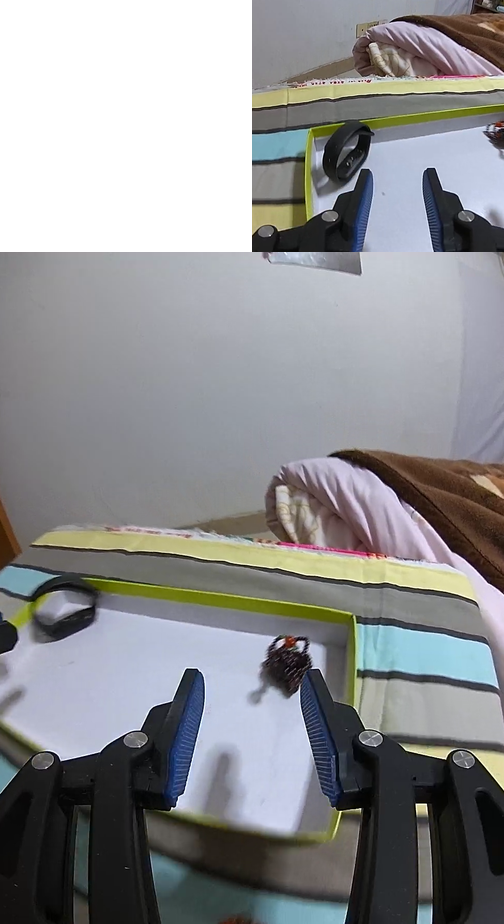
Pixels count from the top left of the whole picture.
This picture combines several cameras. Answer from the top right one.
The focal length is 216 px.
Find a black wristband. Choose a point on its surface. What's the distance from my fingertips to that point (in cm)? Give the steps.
Where the fingertips would meet: pixel (396, 175), depth ≈ 13.1 cm
Black wristband: pixel (347, 155), depth ≈ 21.7 cm
Forward = object depth − fingertip depth = 21.7 − 13.1 = 8.6 cm
Right of the fingertips ≈ -5.0 cm
Down from the fingertips ≈ 0.3 cm
Distance = √(forward² + right² + down²) = √(8.6² + (-5.0)² + 0.3²) = 10.0 cm
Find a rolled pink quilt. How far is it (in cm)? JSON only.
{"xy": [410, 54], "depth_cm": 57.8}
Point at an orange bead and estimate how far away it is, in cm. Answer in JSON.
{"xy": [499, 125], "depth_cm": 26.2}
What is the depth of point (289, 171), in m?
0.20
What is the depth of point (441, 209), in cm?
8.3
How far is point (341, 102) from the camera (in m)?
0.30
